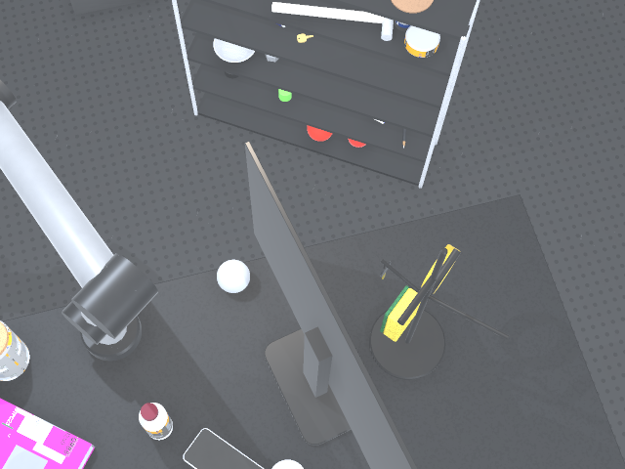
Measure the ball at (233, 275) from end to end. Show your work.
Real size ≈ 6.3 cm
Edges: (233, 260), (233, 292)
Apparent size = 292 − 260 = 32 px
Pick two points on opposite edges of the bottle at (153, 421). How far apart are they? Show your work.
Real size ≈ 4.8 cm
Edges: (143, 428), (166, 413)
Apparent size = √((166 − 143)² + (428 − 413)²) = 27 px
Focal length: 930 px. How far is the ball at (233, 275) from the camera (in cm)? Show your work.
Depth = focal length × real size ÷ apparent size = 930 × 6.3 ÷ 32 = 183.1 cm
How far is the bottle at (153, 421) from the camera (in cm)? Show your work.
Depth = focal length × real size ÷ apparent size = 930 × 4.8 ÷ 27 = 165.3 cm
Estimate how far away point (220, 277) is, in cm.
182.6
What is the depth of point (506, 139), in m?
2.917
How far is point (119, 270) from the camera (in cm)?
136.9
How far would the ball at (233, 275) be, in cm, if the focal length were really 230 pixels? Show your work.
Depth = focal length × real size ÷ apparent size = 230 × 6.3 ÷ 32 = 45.3 cm
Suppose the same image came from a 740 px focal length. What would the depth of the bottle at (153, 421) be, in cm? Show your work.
Depth = focal length × real size ÷ apparent size = 740 × 4.8 ÷ 27 = 131.6 cm
